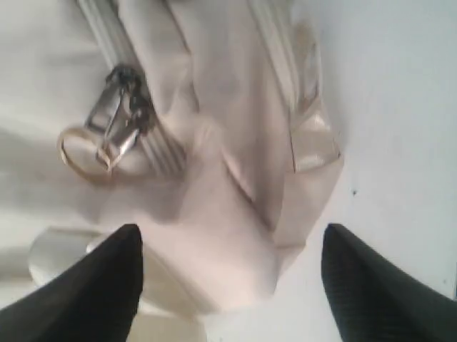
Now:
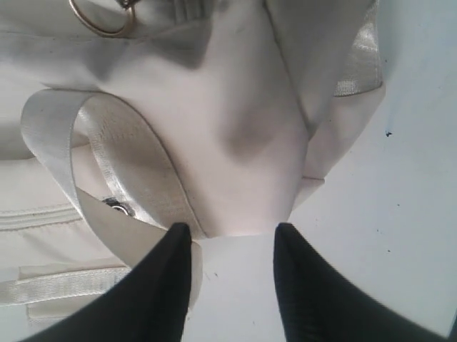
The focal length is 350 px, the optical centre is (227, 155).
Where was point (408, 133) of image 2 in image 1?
[370, 193]
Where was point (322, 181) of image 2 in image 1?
[303, 244]
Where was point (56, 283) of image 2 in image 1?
out of view
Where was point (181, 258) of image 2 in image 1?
on the gripper
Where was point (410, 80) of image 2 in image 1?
[363, 147]
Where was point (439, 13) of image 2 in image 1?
[376, 90]
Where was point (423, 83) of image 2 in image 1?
[374, 149]
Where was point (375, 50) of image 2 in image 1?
[328, 129]
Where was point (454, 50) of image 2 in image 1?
[395, 118]
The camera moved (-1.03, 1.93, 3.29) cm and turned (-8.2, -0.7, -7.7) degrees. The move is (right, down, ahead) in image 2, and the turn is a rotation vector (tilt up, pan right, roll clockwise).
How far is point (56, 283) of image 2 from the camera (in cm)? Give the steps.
In image 1: out of view, so can't triangulate
Estimated depth: about 27.8 cm
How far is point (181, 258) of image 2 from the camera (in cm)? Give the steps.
In image 1: it moves with the camera, so can't triangulate
Estimated depth: about 10.4 cm
